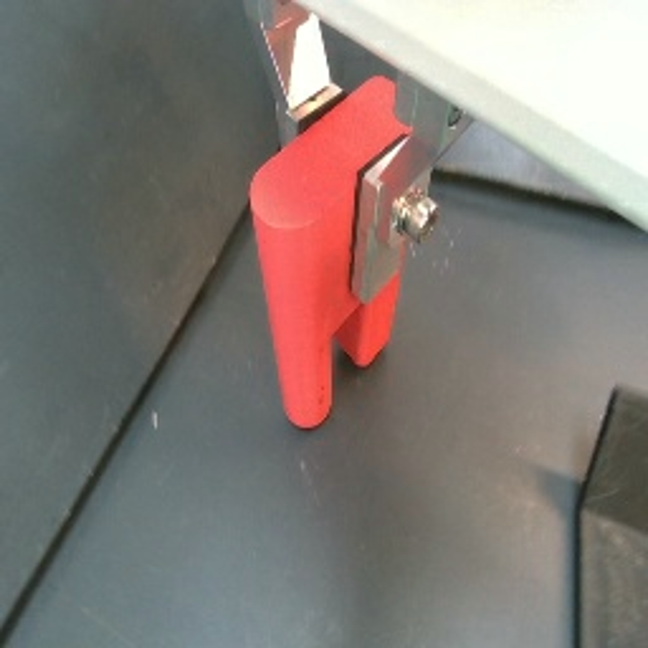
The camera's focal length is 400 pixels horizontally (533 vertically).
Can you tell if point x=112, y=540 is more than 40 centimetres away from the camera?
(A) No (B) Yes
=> A
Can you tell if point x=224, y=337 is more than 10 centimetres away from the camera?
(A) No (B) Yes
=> B
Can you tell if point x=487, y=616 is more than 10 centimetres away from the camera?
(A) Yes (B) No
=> A
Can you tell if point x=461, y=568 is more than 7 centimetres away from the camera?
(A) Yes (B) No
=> A
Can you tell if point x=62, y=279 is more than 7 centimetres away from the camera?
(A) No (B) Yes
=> B
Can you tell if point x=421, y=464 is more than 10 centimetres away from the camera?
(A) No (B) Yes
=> B
